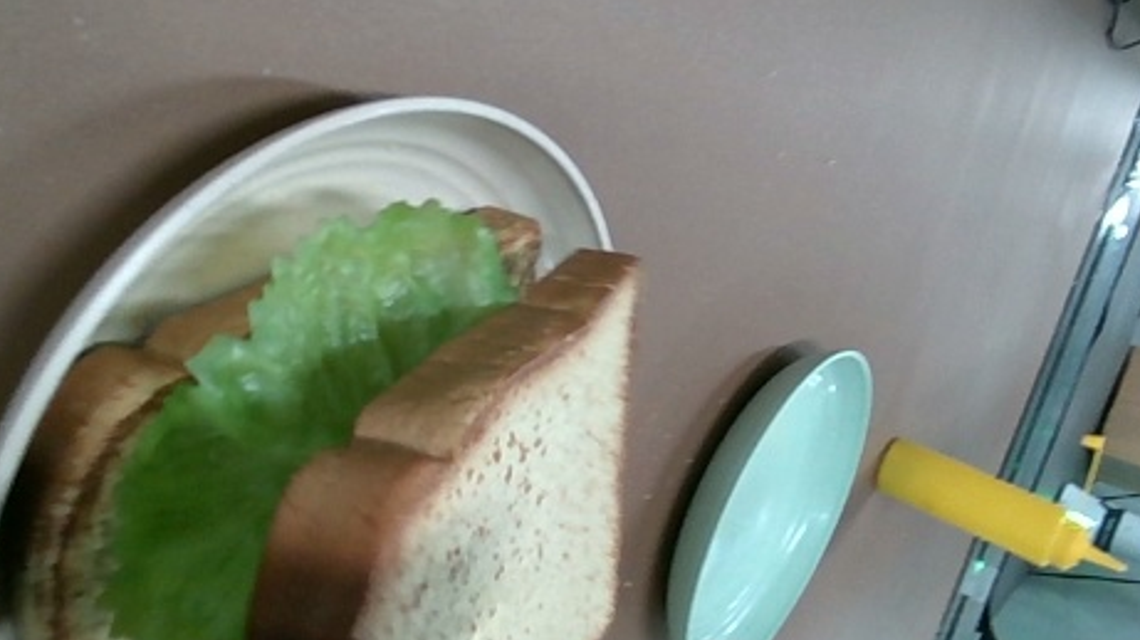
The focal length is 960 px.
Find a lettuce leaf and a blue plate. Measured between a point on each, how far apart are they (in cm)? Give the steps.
Lettuce leaf: at (357, 305), depth ≈ 19.6 cm
Blue plate: at (780, 473), depth ≈ 55.6 cm
Difference in the image plane ≈ 20.4 cm
Depth difference = 55.6 - 19.6 = 36.0 cm
Total distance = √(difference in the image plane² + depth difference²) = √(20.4² + 36.0²) = 41.4 cm
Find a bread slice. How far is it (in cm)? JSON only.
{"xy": [438, 572], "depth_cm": 13.4}
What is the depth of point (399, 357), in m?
0.20
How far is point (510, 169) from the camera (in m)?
0.26
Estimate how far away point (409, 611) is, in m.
0.13
